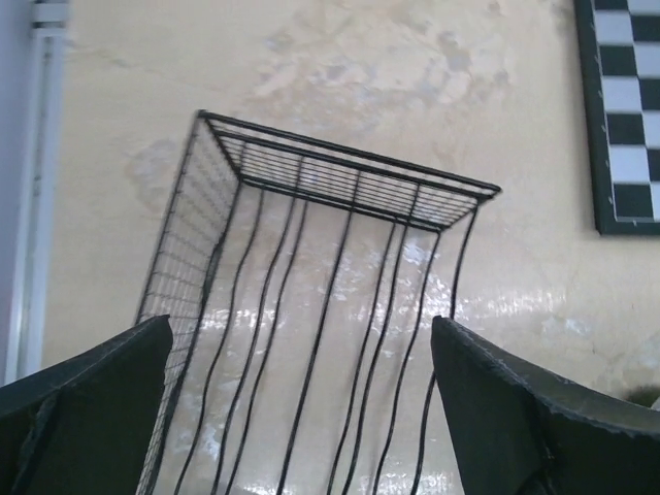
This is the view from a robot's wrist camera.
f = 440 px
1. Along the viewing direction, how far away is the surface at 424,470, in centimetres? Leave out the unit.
38.2
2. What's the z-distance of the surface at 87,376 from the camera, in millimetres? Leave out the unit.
92
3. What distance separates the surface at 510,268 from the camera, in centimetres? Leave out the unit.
41.6
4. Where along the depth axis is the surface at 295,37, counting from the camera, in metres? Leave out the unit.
0.456
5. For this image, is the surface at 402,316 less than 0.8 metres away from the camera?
Yep
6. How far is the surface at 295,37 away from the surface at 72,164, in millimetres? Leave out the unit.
256
